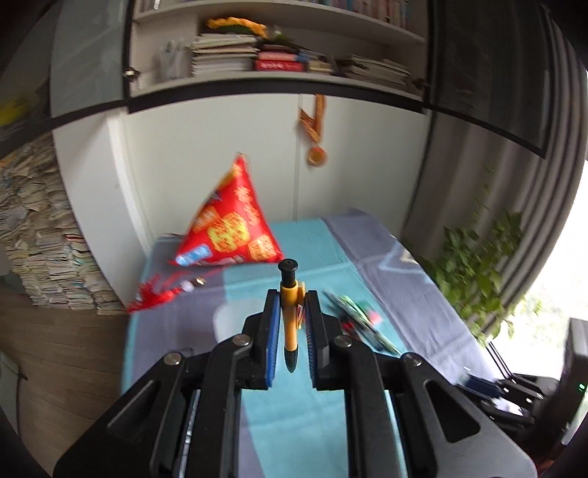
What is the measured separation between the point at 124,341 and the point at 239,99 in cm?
105.7

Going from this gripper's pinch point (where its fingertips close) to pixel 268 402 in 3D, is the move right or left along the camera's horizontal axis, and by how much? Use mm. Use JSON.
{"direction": "left", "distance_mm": 34}

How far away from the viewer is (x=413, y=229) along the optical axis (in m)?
0.983

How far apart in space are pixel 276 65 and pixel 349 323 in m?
0.659

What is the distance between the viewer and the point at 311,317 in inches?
3.73

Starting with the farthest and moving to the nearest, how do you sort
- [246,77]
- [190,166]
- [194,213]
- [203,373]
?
[194,213], [190,166], [246,77], [203,373]

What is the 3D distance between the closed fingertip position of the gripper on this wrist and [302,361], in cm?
20.3

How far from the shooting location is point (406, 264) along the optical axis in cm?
44.9

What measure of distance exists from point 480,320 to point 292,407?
0.644m

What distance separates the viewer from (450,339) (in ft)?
0.971

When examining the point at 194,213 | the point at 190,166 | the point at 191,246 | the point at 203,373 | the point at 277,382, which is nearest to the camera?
the point at 203,373

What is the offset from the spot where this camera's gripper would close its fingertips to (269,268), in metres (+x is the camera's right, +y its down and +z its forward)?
(-0.049, 0.019, 0.296)

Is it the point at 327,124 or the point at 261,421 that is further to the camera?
the point at 327,124

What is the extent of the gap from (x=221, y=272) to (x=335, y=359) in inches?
14.58

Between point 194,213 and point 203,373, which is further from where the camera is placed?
point 194,213

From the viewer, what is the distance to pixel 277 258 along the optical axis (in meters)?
0.430

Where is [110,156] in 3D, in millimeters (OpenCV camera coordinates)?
(-504, -228, 427)

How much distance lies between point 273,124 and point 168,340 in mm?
588

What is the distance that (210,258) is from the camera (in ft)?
1.191

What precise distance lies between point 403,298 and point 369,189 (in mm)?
539

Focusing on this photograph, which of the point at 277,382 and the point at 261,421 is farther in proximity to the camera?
the point at 277,382

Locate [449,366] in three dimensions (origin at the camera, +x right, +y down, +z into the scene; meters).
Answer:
(0.246, 0.201, 0.255)

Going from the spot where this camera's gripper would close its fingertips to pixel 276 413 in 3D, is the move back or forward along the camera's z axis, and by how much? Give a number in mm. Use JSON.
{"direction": "forward", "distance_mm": 89}

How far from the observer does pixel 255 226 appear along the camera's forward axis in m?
0.385

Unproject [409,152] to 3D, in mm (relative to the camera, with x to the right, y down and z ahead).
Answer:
(449, -344, 759)

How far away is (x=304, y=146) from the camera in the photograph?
2.143ft

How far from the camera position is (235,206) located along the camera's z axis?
1.189 feet
